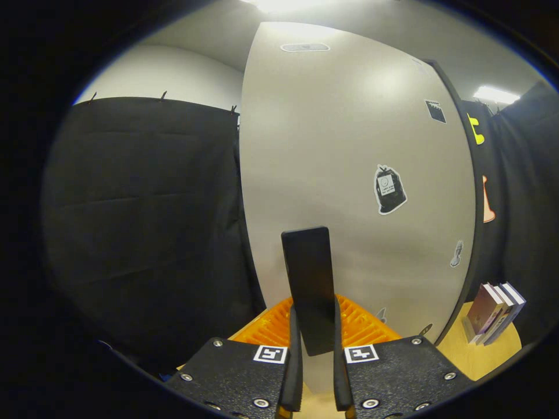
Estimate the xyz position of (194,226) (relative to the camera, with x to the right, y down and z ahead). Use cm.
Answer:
(-49.4, 10.1, 102.4)

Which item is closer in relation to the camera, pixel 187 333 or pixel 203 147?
pixel 187 333

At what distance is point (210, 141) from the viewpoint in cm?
113.8

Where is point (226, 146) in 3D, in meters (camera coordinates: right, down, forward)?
(-0.379, -0.485, 1.218)

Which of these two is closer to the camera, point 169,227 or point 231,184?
point 169,227

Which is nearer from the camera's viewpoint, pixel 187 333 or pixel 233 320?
pixel 187 333

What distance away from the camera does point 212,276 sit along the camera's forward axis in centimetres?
104.0

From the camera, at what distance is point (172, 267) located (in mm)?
875

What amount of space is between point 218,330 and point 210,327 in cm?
6.5

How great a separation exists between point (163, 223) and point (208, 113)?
88.3 centimetres

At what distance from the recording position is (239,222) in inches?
47.62

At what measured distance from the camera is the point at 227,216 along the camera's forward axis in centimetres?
116.9

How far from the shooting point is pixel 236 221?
1201mm

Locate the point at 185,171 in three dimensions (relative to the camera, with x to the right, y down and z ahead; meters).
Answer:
(-0.564, -0.250, 1.010)

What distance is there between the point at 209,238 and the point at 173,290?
1.383 ft

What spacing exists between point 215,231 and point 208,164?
466 mm

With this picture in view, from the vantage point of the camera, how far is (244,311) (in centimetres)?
110.0

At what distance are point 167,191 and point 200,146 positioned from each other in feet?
1.277

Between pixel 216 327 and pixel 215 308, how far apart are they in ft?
0.552

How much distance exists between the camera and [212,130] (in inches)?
45.40

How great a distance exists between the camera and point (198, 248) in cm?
101.8
